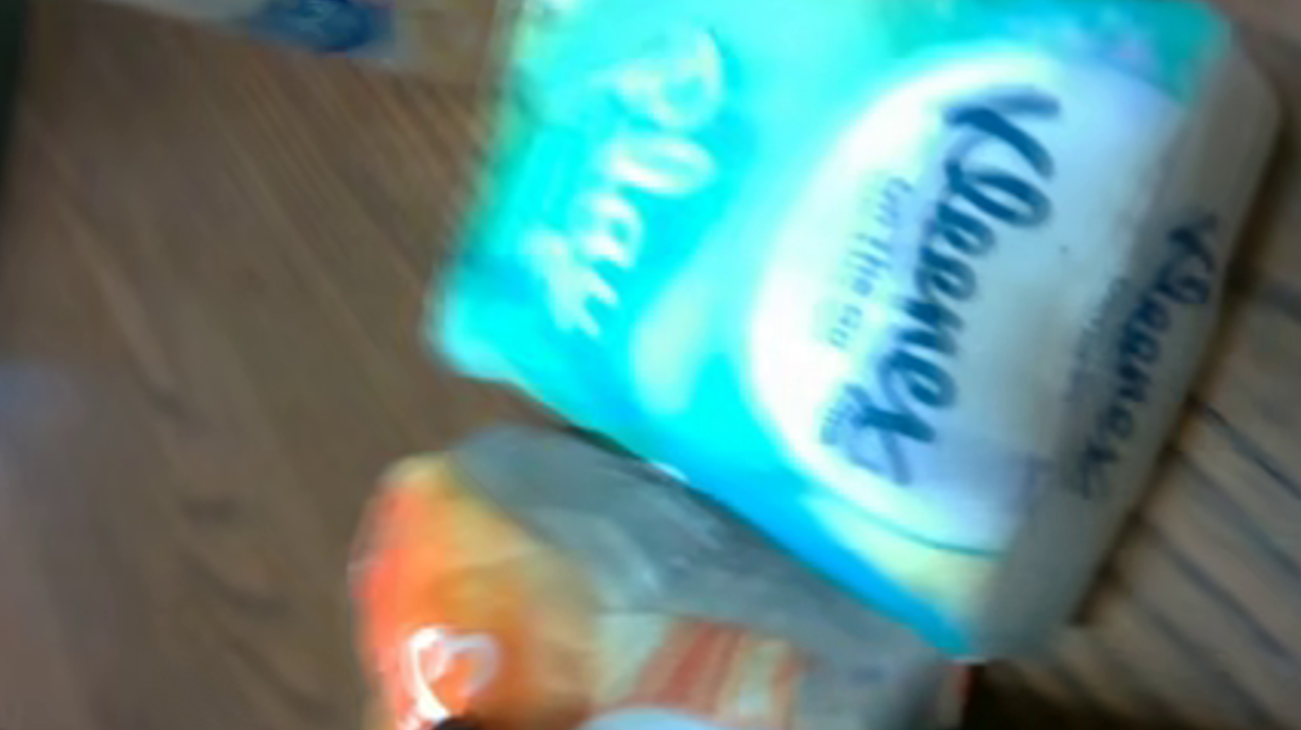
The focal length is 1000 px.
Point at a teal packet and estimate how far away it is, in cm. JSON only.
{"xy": [872, 170], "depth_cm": 7.4}
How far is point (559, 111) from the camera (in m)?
0.096
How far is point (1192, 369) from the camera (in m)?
0.085
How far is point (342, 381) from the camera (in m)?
0.190
